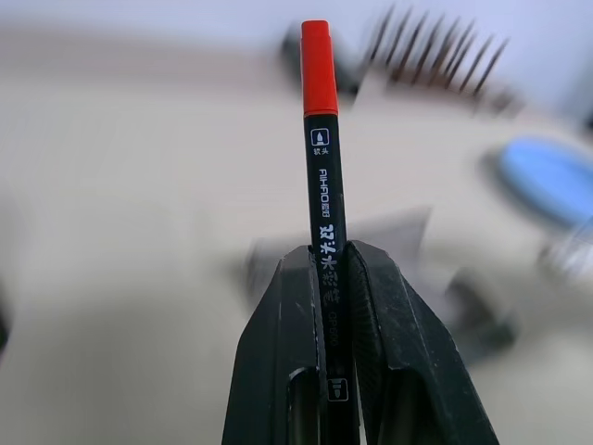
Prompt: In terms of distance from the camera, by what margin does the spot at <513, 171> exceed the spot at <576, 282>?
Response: Approx. 98 mm

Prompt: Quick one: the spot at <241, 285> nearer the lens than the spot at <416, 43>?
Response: Yes

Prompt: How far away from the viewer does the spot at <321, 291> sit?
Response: Approx. 90 mm

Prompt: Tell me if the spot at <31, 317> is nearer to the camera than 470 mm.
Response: Yes

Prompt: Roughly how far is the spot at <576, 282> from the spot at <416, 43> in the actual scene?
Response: Approx. 556 mm

